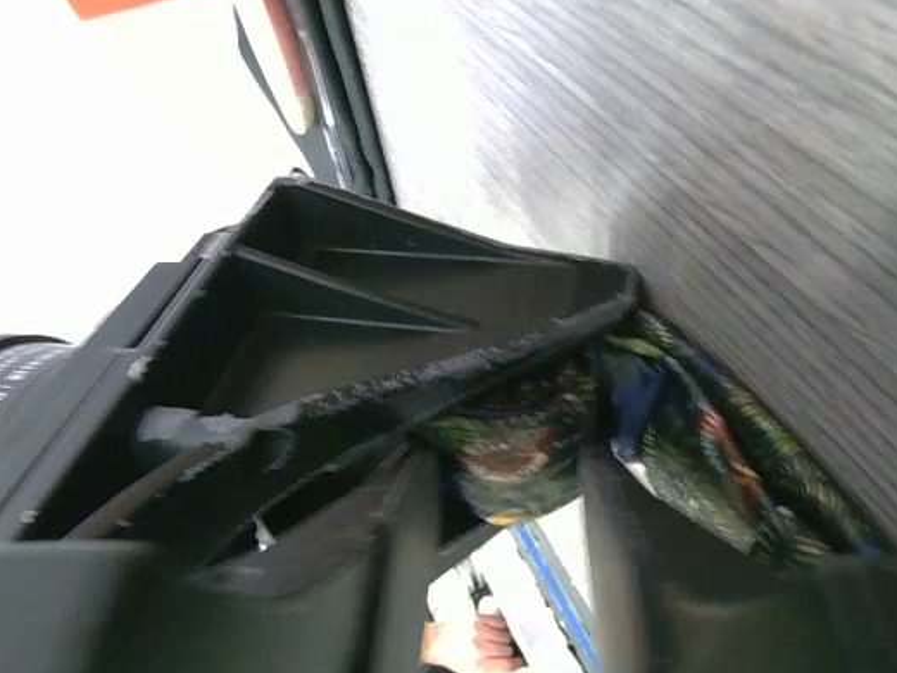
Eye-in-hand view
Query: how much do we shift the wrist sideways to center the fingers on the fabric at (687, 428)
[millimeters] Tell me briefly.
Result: 36 mm to the right.
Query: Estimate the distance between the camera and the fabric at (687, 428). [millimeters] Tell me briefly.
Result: I'd estimate 138 mm.
